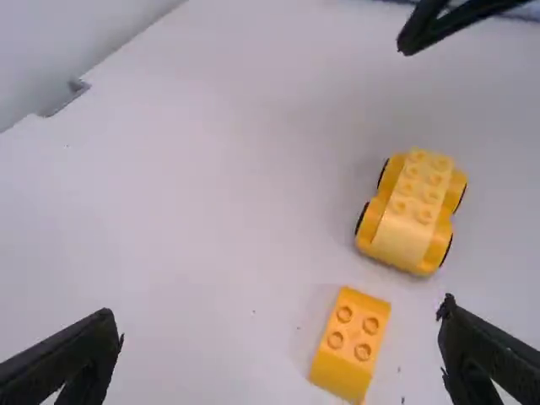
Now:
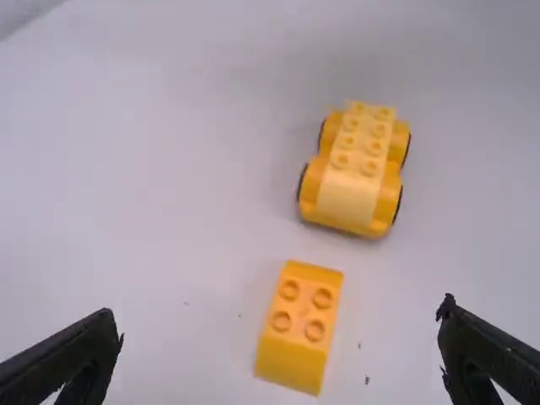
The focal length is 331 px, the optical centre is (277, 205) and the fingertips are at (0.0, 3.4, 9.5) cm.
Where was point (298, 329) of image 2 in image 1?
[349, 348]
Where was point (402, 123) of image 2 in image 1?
[459, 174]
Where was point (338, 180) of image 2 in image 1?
[395, 223]
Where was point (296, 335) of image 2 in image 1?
[347, 353]
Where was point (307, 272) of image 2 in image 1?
[360, 300]
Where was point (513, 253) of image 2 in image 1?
out of view
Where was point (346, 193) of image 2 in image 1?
[401, 236]
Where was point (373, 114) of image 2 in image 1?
[432, 164]
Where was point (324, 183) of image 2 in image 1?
[381, 224]
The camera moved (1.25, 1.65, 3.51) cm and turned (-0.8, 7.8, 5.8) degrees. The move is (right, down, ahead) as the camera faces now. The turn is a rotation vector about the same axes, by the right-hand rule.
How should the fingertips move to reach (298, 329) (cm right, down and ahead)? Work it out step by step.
Match in image 1: (349, 348)
Lens distortion: small
Corrected for the turn = (349, 348) rotated by (0.8, -7.8, -5.8) degrees = (316, 334)
Disparity in x = 316 - 298 = 18 px
Pixels from centre = 316 - 277 = 39 px
Depth = (focal length * move right - pixels from centre * move ahead) / disparity = (331 * 1.25 - 39 * 3.51) / 18 = (413.75 - 136.89) / 18 = 276.86 / 18 = 15.4 cm
Right of the camera = (x - centre x) * depth / focal length = (298 - 277) * 15.4 / 331 = 1.0 cm
Down from the camera = (y - centre y) * depth / focal length = (329 - 205) * 15.4 / 331 = 5.8 cm
From the fingertips = (right, down, depth) - fingertips = (1.0, 5.8, 15.4) - (0.0, 3.4, 9.5) = (1.0, 2.4, 5.9) cm
Between the fingers? no
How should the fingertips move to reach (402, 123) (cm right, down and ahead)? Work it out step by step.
Match in image 1: (459, 174)
Lens distortion: small
Corrected for the turn = (459, 174) rotated by (0.8, -7.8, -5.8) degrees = (400, 156)
Disparity in y = 156 - 123 = 33 px
Pixels from centre = 156 - 205 = -49 px
Depth = (focal length * move down - pixels from centre * move ahead) / disparity = (331 * 1.65 - (-49) * 3.51) / 33 = (546.15 - (-171.99)) / 33 = 718.14 / 33 = 21.8 cm
Right of the camera = (x - centre x) * depth / focal length = (402 - 277) * 21.8 / 331 = 8.2 cm
Down from the camera = (y - centre y) * depth / focal length = (123 - 205) * 21.8 / 331 = -5.4 cm
From the fingertips = (right, down, depth) - fingertips = (8.2, -5.4, 21.8) - (0.0, 3.4, 9.5) = (8.2, -8.8, 12.3) cm
Between the fingers? no
